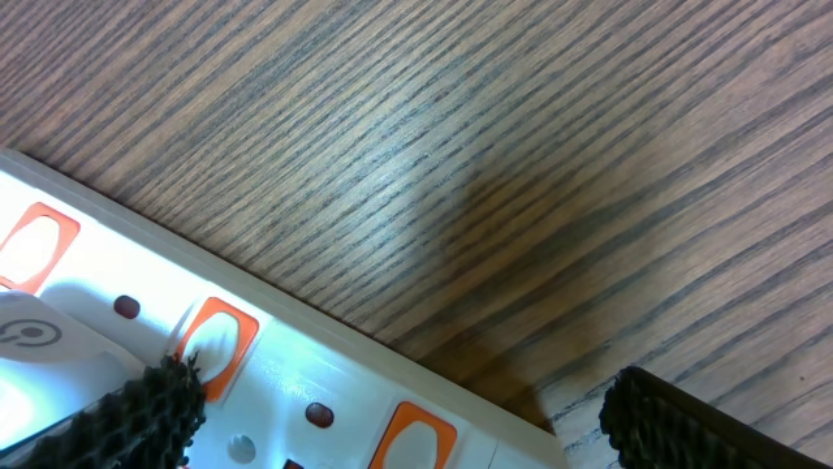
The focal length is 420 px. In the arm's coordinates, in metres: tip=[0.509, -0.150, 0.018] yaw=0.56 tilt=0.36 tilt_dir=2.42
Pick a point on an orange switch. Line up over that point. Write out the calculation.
Orange switch: pixel (39, 240)
Spot straight below the gripper: (414, 375)
Offset right in the picture ≈ -0.094 m
Offset up in the picture ≈ 0.032 m
Picture right, in the arm's axes = (cos(yaw), sin(yaw)) = (cos(0.56), sin(0.56)) = (0.847, 0.531)
Picture up, in the arm's axes = (-sin(yaw), cos(yaw)) = (-0.531, 0.847)
Move = offset right × picture right + offset up × picture up = -0.094 × (0.847, 0.531) + 0.032 × (-0.531, 0.847) = (-0.097, -0.023) m
New position = tip + move = (0.509, -0.150) + (-0.097, -0.023) = (0.412, -0.173) m
Length of the move = √((-0.097)² + (-0.023)²) = 0.100 m
Lined up already (within 0.02 m)? 0.100 ≥ 0.02, so no
